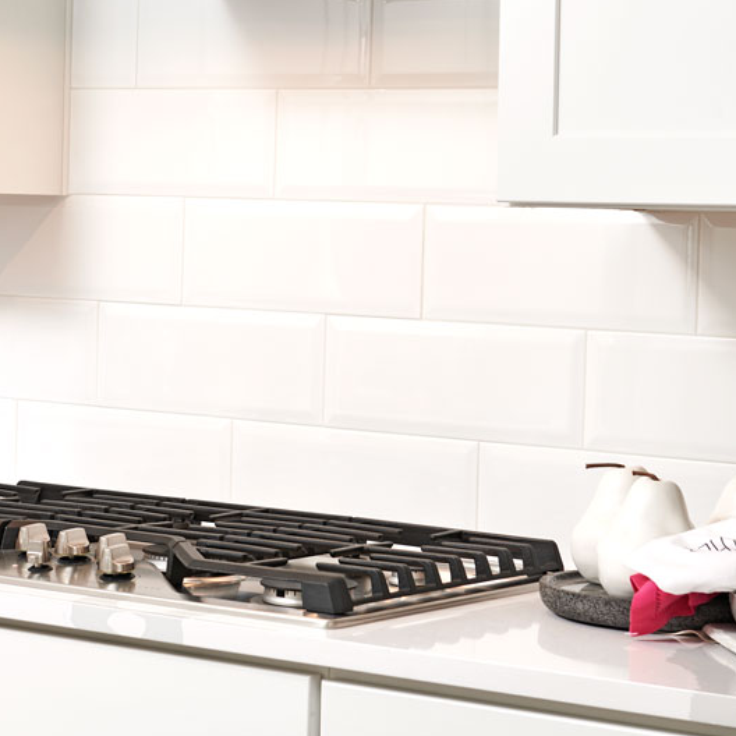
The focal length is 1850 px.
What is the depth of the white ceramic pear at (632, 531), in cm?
214.3
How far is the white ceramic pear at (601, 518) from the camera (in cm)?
220.7
